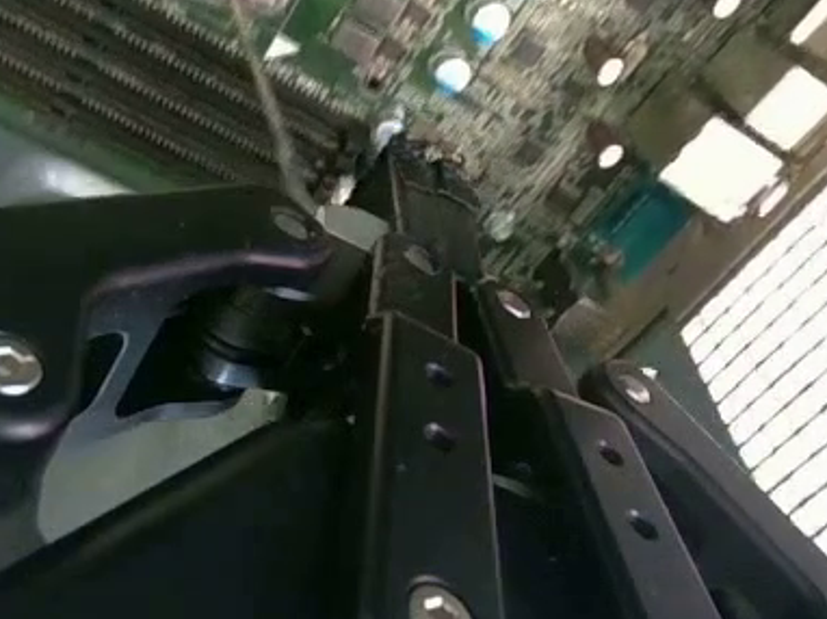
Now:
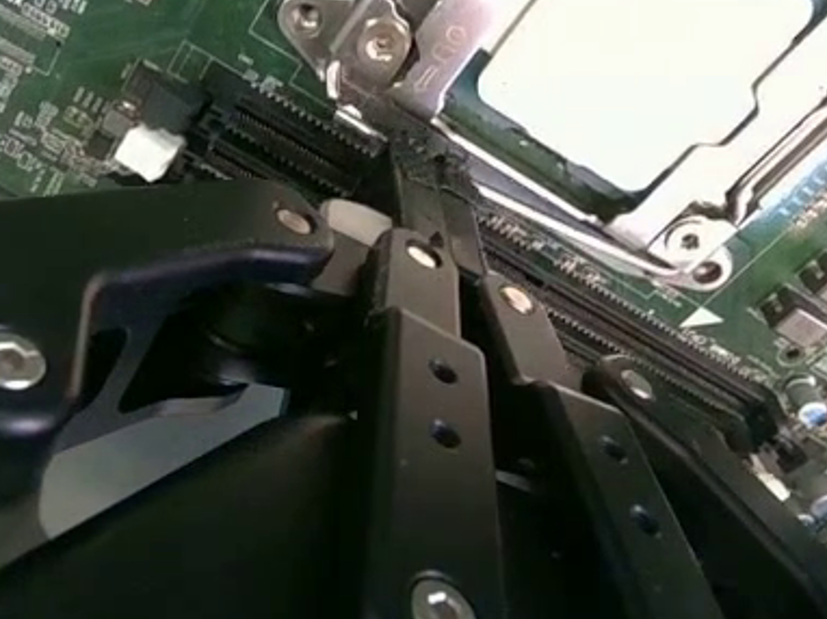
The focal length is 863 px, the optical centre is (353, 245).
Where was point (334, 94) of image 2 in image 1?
out of view
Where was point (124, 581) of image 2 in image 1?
on the gripper
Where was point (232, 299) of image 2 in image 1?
on the gripper
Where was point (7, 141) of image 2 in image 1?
out of view
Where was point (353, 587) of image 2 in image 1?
on the gripper
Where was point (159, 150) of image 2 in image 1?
out of view
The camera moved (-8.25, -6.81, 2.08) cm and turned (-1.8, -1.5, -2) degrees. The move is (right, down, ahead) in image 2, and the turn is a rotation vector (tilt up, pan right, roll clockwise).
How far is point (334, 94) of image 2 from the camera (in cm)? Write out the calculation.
In image 1: out of view, so can't triangulate
Estimated depth ~ 14.8 cm
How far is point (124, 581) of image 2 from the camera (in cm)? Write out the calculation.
In image 1: it moves with the camera, so can't triangulate
Estimated depth ~ 6.2 cm
